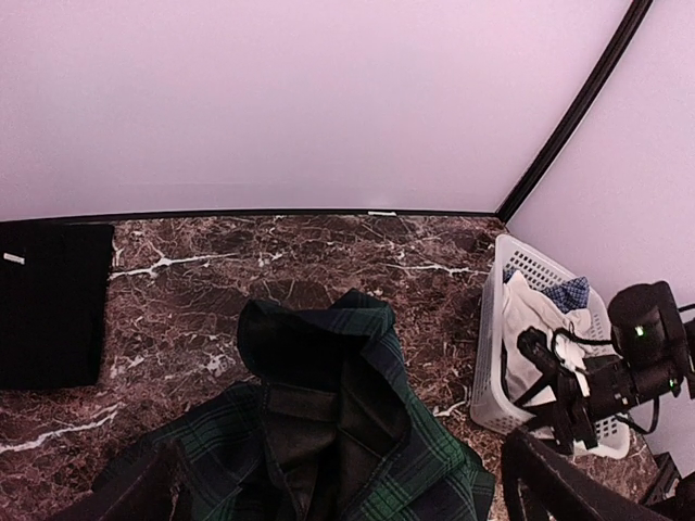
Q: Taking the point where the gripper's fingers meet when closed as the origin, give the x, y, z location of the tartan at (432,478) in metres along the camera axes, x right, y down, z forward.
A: (0.080, 0.133, 0.186)
